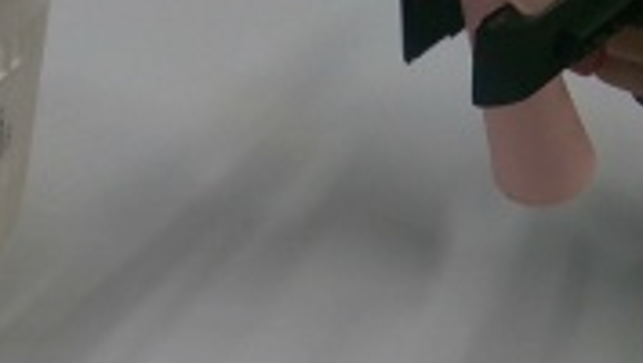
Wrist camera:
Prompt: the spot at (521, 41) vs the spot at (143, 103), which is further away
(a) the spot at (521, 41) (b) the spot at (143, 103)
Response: (b)

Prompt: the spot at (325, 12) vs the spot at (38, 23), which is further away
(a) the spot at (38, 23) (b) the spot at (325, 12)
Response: (b)

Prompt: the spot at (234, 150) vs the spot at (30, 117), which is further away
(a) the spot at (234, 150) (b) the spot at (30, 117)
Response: (a)

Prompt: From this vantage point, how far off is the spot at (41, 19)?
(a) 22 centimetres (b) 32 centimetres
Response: (a)

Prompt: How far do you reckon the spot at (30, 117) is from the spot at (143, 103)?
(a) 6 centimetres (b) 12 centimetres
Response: (b)

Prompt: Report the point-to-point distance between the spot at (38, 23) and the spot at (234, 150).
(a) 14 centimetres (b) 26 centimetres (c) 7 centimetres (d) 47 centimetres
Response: (a)

